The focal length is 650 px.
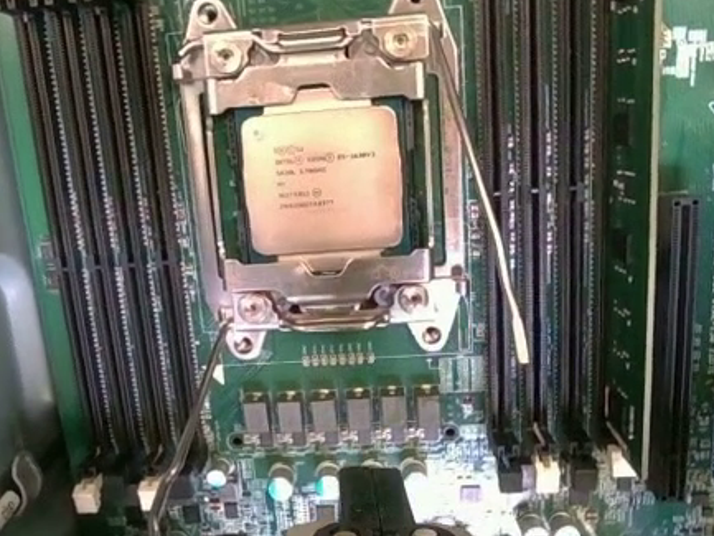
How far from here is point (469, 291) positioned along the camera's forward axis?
18.9cm

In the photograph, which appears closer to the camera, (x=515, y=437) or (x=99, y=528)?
(x=515, y=437)

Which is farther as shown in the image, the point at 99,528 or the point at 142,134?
the point at 99,528

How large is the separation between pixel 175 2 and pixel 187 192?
52 mm

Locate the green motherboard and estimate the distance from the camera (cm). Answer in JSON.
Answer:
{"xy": [342, 394], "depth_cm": 19.8}

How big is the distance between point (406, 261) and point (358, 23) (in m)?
0.064

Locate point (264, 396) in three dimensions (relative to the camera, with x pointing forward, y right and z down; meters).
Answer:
(0.197, -0.028, 0.040)

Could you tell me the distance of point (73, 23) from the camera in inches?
6.83

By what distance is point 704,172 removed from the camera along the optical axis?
0.184 meters

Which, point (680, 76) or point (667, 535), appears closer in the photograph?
point (680, 76)

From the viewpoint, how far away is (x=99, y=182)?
0.185 m

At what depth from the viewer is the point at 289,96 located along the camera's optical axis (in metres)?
0.174

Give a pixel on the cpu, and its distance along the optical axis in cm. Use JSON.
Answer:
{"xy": [320, 182], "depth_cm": 17.8}

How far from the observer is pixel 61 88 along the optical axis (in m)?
0.179

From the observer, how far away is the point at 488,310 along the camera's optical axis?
0.621 feet

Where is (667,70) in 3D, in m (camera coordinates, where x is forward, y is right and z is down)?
(0.178, 0.083, -0.053)

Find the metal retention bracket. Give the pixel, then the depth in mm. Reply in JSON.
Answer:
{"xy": [228, 165], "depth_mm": 179}

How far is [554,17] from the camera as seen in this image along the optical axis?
0.172m

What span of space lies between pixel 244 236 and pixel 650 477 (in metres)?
0.140

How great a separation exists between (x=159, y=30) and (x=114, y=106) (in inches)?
0.96
